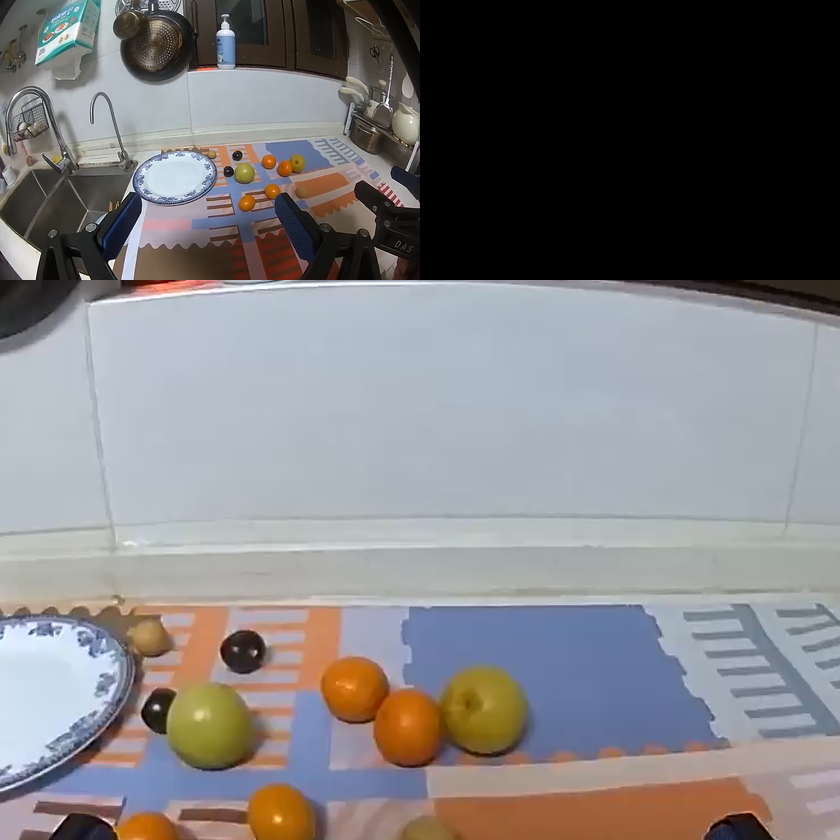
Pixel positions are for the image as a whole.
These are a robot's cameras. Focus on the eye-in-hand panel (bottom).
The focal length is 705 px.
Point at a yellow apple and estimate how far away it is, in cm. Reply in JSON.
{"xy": [483, 711], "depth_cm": 37.1}
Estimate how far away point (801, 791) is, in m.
0.351
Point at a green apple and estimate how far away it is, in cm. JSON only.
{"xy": [210, 726], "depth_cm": 36.1}
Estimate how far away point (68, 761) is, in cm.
37.3
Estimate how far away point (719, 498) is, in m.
0.552
